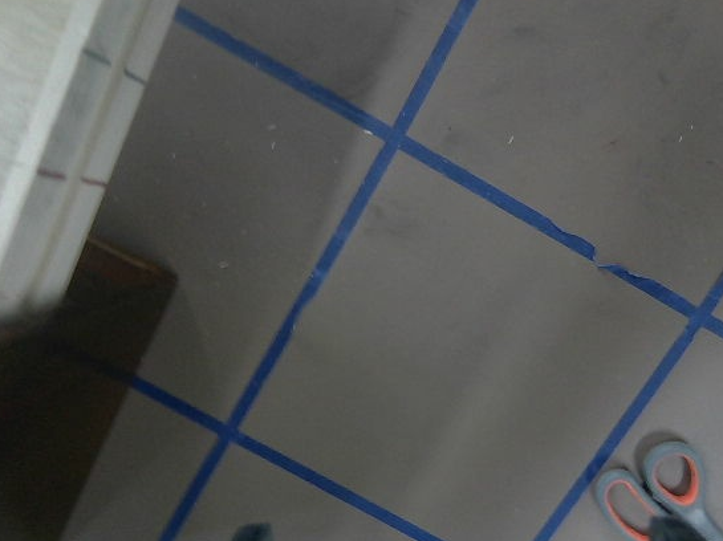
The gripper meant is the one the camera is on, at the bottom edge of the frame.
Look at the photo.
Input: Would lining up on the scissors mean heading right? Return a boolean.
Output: true
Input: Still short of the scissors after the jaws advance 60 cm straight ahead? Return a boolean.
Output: false
